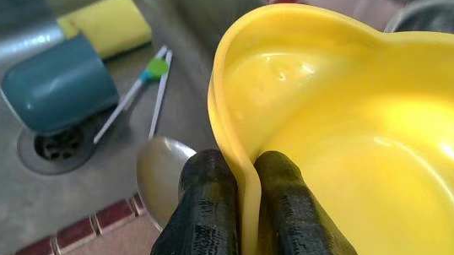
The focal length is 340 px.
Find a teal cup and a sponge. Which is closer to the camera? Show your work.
Teal cup: pixel (56, 84), depth ≈ 31.4 cm
Sponge: pixel (106, 24), depth ≈ 40.3 cm
Comparison: 31.4 < 40.3
Answer: teal cup
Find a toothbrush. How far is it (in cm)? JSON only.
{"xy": [156, 69], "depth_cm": 40.3}
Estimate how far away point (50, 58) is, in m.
0.320
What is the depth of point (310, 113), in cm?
12.6
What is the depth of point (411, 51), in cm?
10.7
